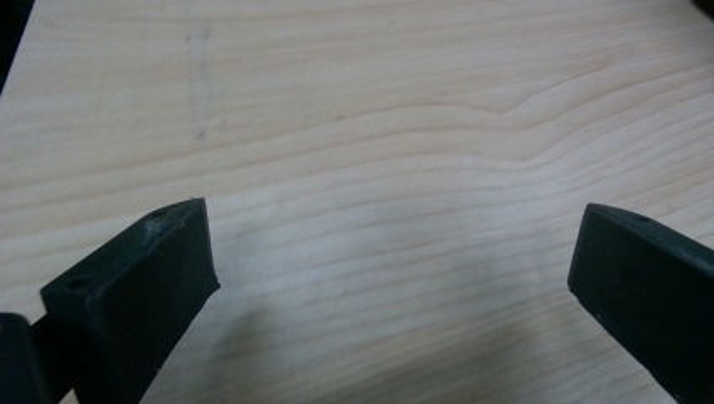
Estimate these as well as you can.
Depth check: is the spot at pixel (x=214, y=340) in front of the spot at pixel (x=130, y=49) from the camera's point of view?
Yes.

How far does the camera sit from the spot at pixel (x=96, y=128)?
The z-distance from the camera to the spot at pixel (x=96, y=128) is 14.5 cm.

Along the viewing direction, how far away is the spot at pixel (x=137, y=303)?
Seen from the camera, the spot at pixel (x=137, y=303) lies at a depth of 6.3 cm.

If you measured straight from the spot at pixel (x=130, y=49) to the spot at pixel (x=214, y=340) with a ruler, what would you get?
The estimated distance from the spot at pixel (x=214, y=340) to the spot at pixel (x=130, y=49) is 14.6 cm.

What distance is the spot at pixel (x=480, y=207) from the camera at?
Measured from the camera, the spot at pixel (x=480, y=207) is 12.6 cm away.

